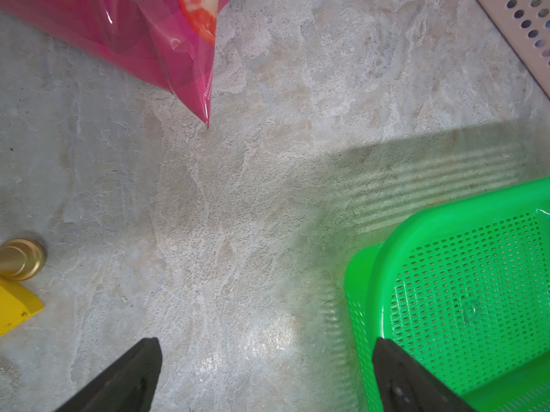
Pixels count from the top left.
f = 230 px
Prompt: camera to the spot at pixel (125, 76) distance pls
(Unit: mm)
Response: 200mm.

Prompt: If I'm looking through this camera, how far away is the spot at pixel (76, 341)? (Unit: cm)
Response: 17.8cm.

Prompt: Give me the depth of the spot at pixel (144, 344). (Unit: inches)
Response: 3.3in.

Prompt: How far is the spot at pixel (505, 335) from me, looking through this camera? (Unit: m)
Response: 0.280m.

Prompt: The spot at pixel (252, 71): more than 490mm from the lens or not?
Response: Nope.

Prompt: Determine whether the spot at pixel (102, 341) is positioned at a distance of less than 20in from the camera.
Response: Yep.

